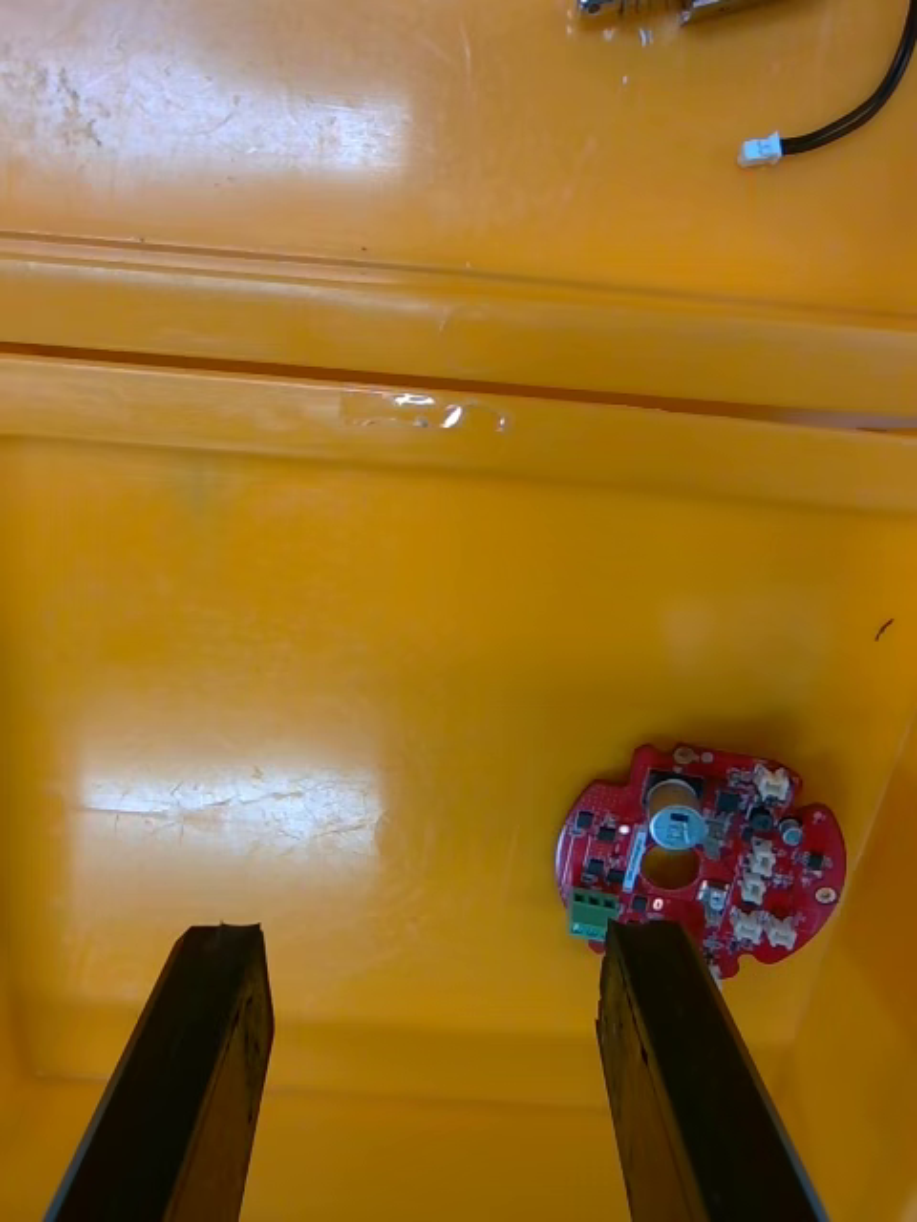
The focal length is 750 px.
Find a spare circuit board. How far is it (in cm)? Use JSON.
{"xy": [702, 860], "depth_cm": 24.4}
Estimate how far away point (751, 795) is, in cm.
23.2
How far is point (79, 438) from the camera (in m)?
0.143
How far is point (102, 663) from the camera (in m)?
0.232
